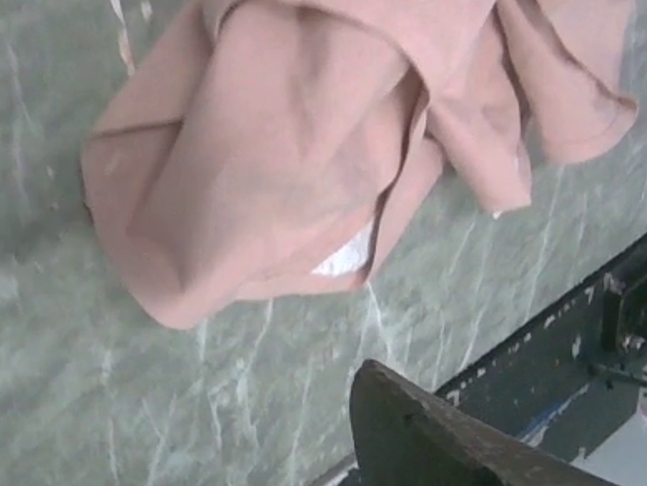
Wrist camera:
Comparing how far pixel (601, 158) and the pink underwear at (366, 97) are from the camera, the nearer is the pink underwear at (366, 97).
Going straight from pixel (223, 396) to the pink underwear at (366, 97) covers 11.7 cm.
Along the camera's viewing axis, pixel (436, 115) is 27.2 cm out.
